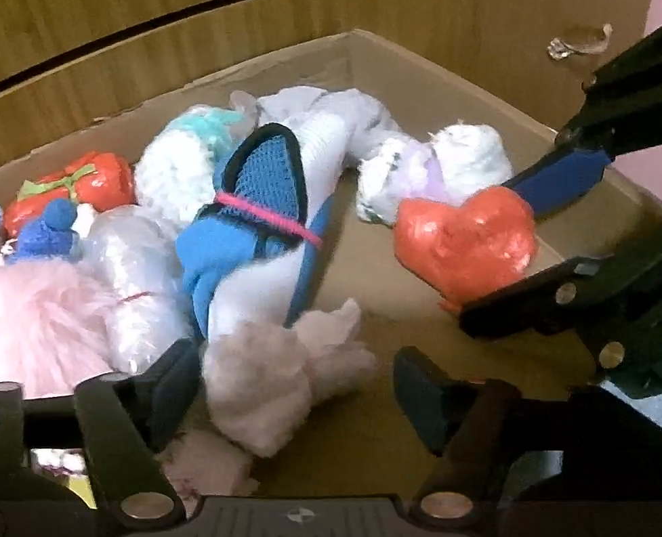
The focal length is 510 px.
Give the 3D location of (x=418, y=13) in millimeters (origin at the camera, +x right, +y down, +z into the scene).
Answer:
(53, -148, 265)

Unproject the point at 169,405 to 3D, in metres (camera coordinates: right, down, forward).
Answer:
(-0.036, 0.031, 0.106)

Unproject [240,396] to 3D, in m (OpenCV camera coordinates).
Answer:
(-0.023, 0.033, 0.126)

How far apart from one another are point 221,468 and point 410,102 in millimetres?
186

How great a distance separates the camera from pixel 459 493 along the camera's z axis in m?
0.065

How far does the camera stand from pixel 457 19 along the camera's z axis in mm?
282

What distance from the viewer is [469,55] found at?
0.310 metres

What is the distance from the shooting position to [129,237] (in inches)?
6.44

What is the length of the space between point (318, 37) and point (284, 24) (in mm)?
23

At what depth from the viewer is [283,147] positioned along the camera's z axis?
166mm

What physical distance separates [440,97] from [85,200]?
16.2 centimetres

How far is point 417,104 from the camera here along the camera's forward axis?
23.2 centimetres

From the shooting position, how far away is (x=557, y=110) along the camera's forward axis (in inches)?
16.08

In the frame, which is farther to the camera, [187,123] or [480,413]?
[187,123]

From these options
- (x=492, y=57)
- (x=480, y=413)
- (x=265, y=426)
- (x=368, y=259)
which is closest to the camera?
(x=480, y=413)

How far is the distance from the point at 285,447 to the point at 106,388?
0.070 metres

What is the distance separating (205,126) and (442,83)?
105 millimetres

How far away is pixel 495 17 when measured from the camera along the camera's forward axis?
29.7 cm

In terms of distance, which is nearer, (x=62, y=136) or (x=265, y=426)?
(x=265, y=426)

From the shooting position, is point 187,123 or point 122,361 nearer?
point 122,361

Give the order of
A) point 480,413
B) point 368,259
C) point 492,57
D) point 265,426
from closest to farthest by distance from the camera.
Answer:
point 480,413 < point 265,426 < point 368,259 < point 492,57

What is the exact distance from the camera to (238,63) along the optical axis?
232mm

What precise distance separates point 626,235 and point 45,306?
195 millimetres
